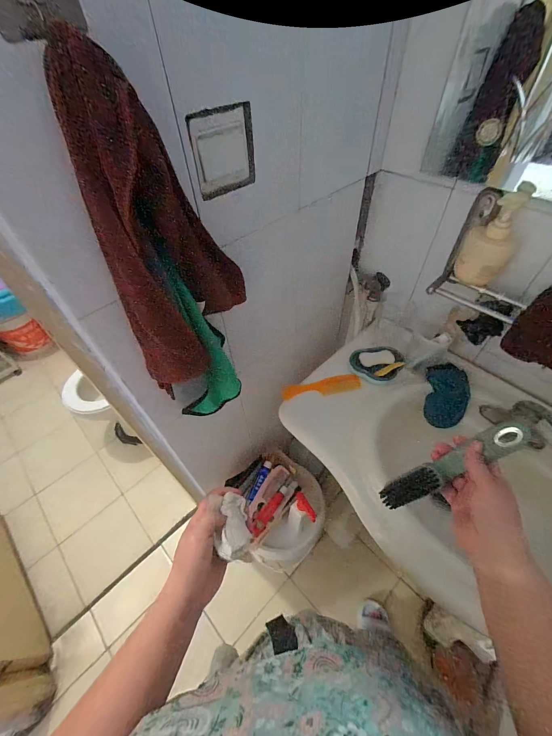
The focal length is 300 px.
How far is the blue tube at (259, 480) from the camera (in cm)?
94.6
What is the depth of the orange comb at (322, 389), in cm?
73.6
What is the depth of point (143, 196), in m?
0.36
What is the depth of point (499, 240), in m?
0.51
